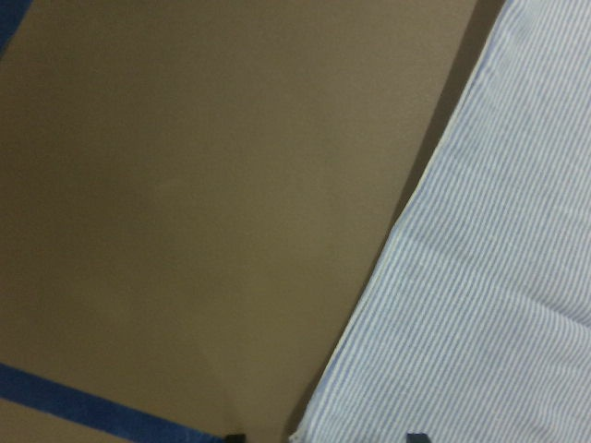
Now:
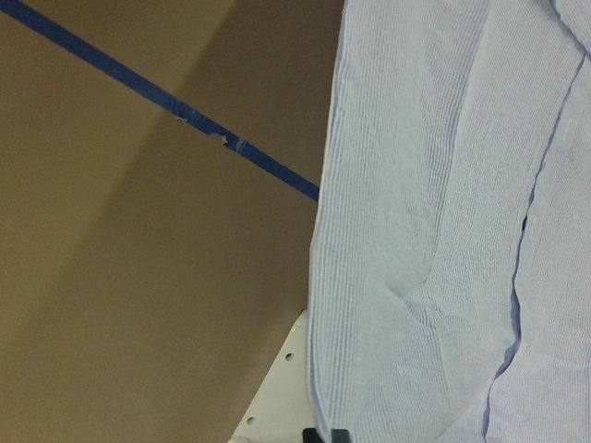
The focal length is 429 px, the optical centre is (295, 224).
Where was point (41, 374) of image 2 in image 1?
out of view
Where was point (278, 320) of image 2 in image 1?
out of view
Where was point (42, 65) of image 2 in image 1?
out of view
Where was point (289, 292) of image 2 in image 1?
out of view
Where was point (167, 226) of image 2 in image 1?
out of view
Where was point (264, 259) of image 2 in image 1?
out of view
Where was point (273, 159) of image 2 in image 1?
out of view
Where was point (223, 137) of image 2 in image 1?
out of view
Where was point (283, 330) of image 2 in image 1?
out of view
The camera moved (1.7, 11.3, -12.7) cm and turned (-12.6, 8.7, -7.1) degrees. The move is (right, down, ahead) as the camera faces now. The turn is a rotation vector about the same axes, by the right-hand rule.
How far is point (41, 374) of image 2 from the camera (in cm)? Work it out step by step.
In image 1: out of view, so can't triangulate
Depth ≈ 27.7 cm
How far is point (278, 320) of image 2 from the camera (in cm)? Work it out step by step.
In image 1: out of view, so can't triangulate
Depth ≈ 33.2 cm
